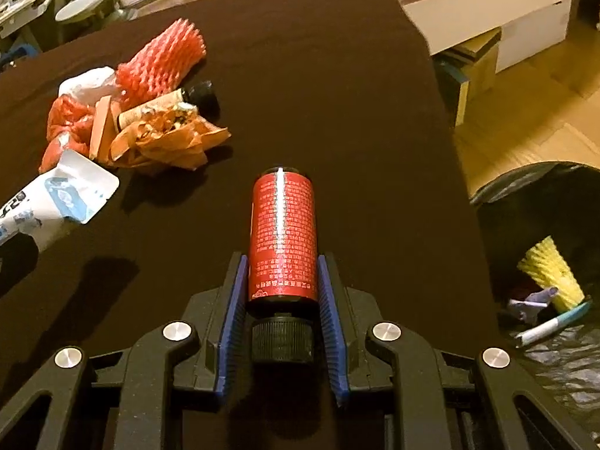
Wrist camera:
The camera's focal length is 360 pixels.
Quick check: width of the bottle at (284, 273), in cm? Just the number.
2.1
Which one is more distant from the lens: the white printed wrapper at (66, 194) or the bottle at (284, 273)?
white printed wrapper
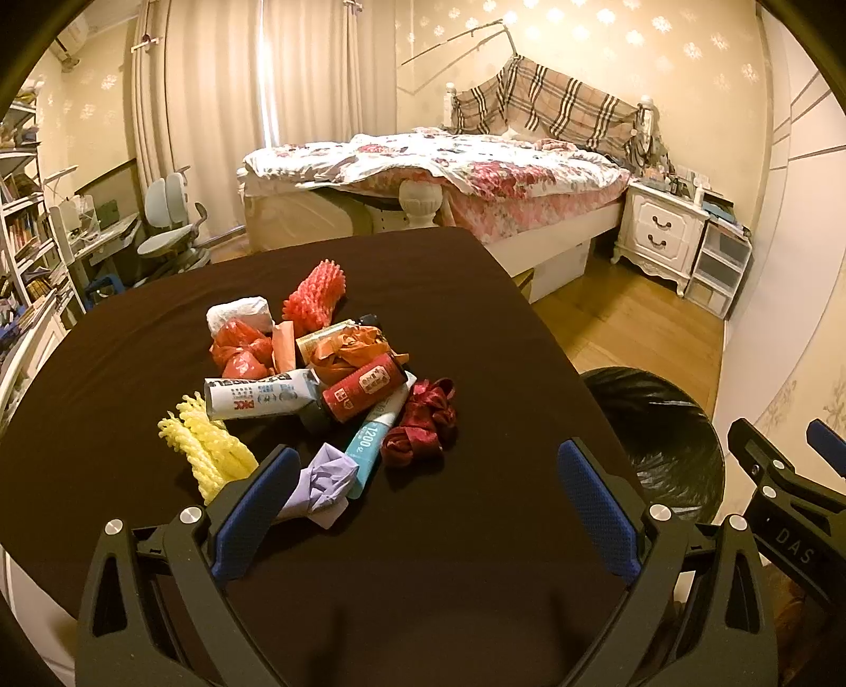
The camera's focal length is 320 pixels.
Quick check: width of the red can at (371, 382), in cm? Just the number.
2.2
